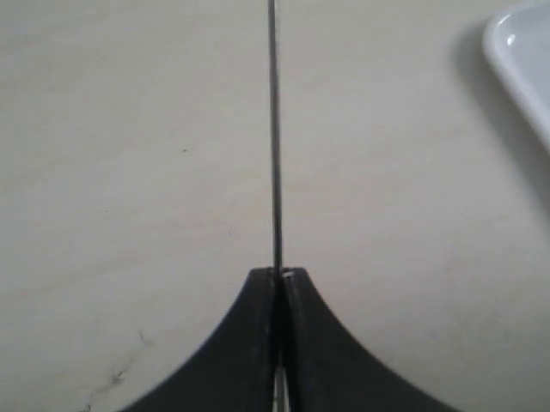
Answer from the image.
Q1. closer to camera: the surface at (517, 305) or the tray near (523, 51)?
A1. surface at (517, 305)

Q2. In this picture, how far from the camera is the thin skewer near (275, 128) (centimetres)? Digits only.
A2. 25.8

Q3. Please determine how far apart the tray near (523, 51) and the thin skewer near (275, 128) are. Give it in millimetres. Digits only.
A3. 155

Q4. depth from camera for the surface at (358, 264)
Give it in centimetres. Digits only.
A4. 22.3

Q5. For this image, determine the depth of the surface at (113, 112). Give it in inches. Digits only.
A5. 10.9

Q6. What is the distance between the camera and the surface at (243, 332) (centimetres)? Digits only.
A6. 8.3

